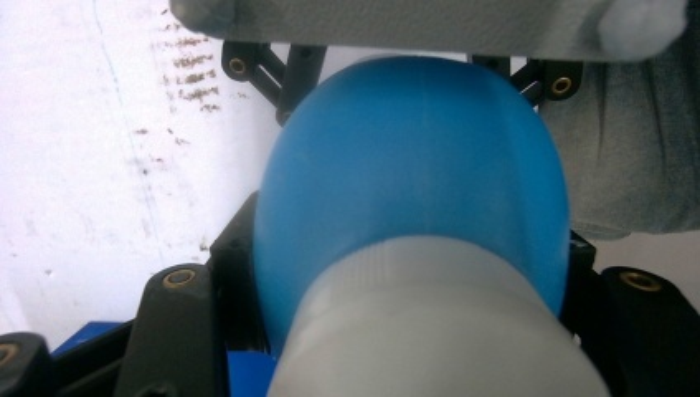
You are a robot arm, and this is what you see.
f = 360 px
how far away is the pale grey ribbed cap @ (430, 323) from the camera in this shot approx. 5.3cm
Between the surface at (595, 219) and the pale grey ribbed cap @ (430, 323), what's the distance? approx. 40.5cm
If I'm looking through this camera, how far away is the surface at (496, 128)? approx. 8.0cm
